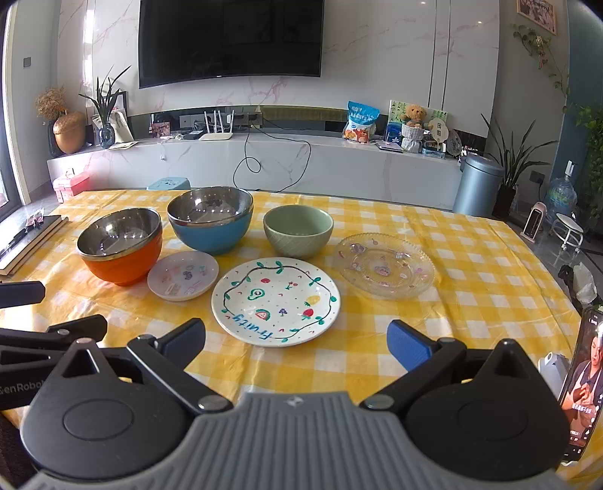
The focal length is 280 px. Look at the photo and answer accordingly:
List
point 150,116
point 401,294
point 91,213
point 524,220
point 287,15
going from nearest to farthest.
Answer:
point 401,294 < point 91,213 < point 287,15 < point 524,220 < point 150,116

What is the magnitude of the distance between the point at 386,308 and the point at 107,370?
31.1cm

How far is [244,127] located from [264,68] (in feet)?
1.331

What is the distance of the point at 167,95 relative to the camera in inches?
61.06

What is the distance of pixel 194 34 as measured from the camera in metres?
1.237

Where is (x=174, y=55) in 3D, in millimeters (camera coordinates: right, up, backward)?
(-762, 1237, -1311)

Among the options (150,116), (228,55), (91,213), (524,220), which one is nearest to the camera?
(91,213)

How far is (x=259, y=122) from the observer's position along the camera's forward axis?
1639 millimetres

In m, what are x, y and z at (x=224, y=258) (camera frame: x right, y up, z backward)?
(-0.103, -0.006, -0.394)

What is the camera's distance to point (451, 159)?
57.66 inches

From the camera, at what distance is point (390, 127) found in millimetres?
1552

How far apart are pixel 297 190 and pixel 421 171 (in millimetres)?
733

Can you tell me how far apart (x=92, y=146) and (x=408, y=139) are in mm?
2258

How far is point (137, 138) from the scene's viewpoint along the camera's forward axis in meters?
1.748

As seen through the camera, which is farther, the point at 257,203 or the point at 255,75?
the point at 255,75

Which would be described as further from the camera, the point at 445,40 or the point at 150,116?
the point at 150,116

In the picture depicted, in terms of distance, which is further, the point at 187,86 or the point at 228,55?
the point at 187,86

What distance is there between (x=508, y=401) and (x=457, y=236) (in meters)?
0.511

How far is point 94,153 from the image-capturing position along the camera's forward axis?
154.4 cm

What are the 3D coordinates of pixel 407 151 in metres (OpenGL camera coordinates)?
(0.651, 0.603, -1.496)

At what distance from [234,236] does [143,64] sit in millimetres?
1798

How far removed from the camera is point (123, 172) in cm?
160.6

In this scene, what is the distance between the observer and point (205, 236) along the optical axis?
0.354 meters
